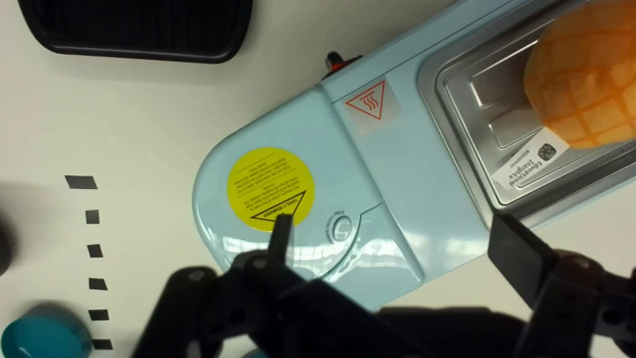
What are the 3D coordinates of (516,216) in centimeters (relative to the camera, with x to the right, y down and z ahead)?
(15.1, 2.8, 27.8)

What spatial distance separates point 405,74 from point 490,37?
0.199 ft

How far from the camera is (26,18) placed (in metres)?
0.41

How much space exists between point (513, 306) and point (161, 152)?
0.53 m

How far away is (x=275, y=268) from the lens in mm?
113

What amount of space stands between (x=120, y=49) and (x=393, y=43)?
1.077 ft

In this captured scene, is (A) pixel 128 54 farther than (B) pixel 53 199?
No

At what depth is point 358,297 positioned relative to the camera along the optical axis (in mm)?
286

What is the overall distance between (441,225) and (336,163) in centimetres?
9.5

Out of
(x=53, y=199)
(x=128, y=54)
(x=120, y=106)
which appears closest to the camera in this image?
(x=128, y=54)

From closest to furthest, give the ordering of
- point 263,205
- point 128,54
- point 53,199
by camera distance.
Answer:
1. point 263,205
2. point 128,54
3. point 53,199

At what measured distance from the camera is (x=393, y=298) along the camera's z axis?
28.7 cm

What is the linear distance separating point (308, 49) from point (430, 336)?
40.2 centimetres

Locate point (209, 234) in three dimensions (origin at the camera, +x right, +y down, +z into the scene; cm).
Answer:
(-8.3, 4.2, 27.7)

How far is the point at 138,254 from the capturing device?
1.641ft

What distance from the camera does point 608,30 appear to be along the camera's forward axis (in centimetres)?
18.1

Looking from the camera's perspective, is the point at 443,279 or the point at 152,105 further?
the point at 443,279

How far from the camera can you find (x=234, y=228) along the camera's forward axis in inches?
10.78

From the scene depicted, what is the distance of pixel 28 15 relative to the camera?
414 millimetres

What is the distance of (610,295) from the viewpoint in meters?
0.11

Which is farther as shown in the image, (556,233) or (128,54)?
(556,233)

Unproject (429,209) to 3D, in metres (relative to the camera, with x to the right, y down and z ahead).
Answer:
(0.083, 0.023, 0.275)

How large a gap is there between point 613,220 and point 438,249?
36.0 centimetres
